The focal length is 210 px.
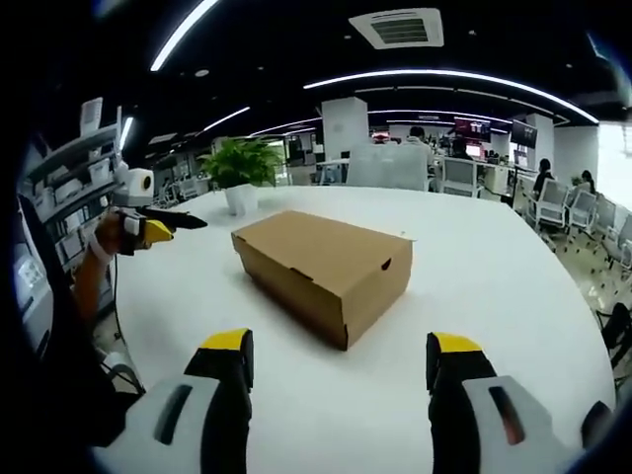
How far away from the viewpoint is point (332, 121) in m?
4.989

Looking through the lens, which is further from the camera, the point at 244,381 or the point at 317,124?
the point at 317,124

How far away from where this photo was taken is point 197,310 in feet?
1.001

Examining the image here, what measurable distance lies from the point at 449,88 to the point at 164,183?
807.3 centimetres

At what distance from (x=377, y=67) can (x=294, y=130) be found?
3277 mm

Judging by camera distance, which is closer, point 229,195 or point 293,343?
point 293,343

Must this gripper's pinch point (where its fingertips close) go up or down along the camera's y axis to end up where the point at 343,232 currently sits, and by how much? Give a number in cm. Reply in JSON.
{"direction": "up", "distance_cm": 6.9}

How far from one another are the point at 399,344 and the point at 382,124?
623.6 cm

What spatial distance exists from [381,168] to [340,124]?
15.310 ft

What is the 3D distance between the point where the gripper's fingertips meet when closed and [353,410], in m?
0.123

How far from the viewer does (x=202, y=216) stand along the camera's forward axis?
88.1 centimetres

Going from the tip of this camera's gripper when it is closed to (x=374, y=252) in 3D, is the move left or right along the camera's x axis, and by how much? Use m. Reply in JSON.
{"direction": "right", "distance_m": 0.044}

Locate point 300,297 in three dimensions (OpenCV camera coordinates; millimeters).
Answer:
(-39, 72, 256)

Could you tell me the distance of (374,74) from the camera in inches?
121.79

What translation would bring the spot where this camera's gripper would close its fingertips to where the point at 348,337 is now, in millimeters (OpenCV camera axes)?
(8, 56, 94)

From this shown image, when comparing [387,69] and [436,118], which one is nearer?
[387,69]

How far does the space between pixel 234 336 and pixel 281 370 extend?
15.8cm

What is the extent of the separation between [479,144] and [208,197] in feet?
12.354

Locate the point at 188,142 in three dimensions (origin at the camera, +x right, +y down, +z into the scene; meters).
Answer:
(-4.215, -2.891, 4.528)

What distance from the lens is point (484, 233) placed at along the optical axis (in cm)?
48.9

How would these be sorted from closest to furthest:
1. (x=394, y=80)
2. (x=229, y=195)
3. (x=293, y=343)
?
(x=293, y=343) < (x=229, y=195) < (x=394, y=80)

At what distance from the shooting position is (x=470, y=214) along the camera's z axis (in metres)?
0.629

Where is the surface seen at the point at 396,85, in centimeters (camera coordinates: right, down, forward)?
(162.9, -390.9, 396.1)

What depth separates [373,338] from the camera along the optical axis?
0.249 metres

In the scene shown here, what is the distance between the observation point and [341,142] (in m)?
5.079

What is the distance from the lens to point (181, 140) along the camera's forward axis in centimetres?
433.3

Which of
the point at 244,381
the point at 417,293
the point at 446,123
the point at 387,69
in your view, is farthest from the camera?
the point at 446,123
